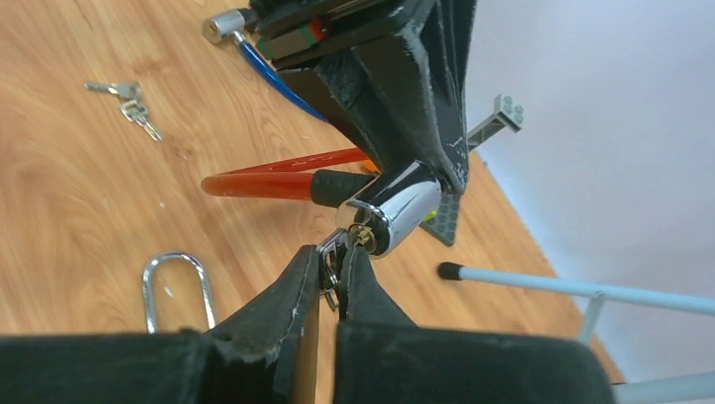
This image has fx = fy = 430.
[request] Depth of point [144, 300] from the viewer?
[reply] About 28.6 cm from the camera.
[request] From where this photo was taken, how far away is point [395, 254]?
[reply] I'd say 45.0 cm.
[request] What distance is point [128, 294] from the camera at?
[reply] Somewhere near 28.3 cm.
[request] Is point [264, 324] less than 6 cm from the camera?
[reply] no
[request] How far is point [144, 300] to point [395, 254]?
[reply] roughly 24.9 cm
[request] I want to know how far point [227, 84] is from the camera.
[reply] Close to 42.5 cm.
